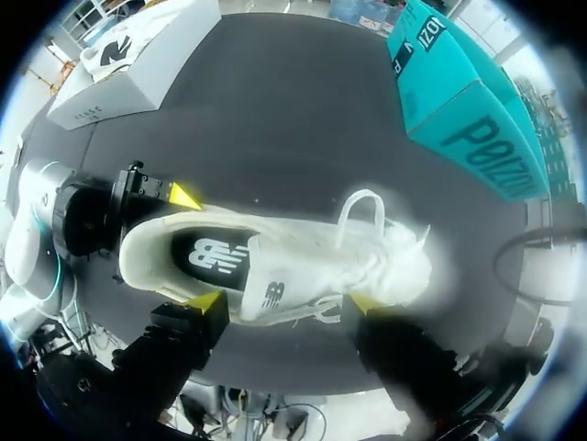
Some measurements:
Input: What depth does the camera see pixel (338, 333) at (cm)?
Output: 20.8 cm.
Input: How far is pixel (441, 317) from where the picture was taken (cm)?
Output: 21.5 cm.
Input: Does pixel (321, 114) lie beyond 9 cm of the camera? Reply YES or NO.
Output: YES.
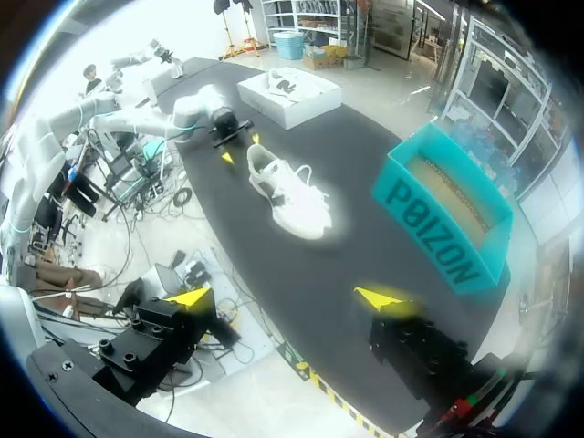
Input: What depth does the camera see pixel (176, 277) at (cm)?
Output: 109.0 cm.
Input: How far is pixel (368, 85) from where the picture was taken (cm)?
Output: 216.9 cm.
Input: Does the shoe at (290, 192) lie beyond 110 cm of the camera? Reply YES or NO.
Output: NO.
